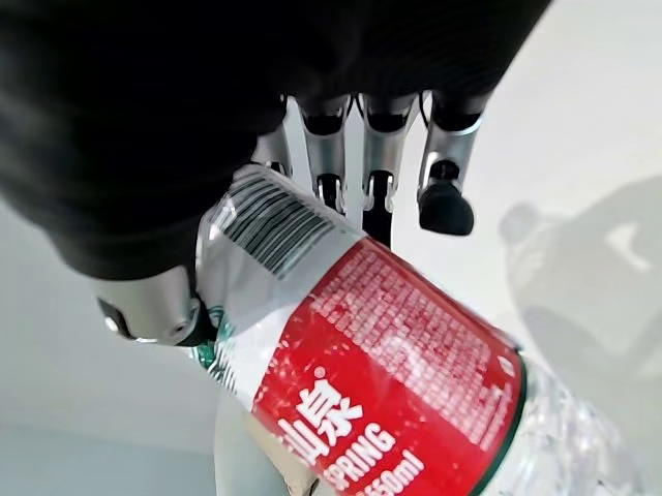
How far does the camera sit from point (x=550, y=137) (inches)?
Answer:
About 10.3 in.
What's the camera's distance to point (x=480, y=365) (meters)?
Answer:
Maybe 0.084 m.
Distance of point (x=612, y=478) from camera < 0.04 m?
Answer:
no
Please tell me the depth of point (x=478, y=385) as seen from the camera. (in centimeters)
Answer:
8.2 cm, roughly.
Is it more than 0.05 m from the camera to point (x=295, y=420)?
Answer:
yes
